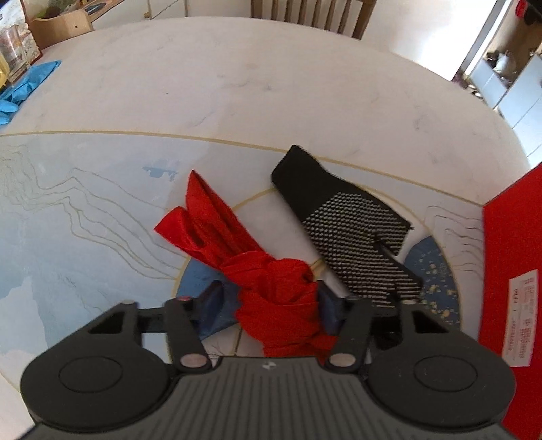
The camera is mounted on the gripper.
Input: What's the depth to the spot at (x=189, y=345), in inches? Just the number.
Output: 2.6
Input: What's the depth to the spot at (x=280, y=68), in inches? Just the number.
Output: 10.8
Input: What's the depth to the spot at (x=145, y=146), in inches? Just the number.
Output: 8.5
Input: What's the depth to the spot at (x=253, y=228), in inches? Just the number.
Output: 7.6
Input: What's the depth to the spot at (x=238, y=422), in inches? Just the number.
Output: 1.6
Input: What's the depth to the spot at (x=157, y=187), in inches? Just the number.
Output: 7.9
